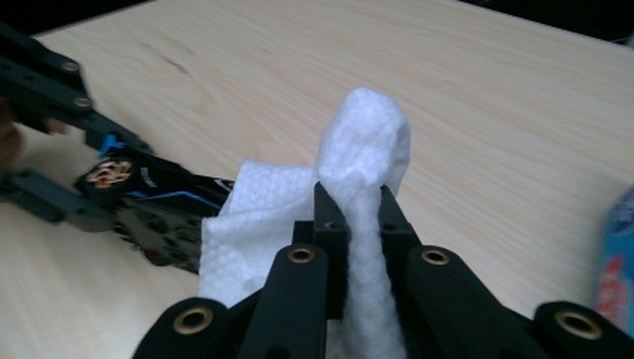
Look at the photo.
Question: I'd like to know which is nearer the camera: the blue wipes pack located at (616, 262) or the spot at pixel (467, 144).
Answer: The blue wipes pack located at (616, 262).

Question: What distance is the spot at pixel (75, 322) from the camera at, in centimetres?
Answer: 16cm.

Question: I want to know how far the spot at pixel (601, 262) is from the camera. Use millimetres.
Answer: 167mm.

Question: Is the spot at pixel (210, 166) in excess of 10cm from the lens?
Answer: Yes.

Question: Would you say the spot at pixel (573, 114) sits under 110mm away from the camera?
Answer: No.

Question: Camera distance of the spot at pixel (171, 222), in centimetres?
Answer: 14cm.

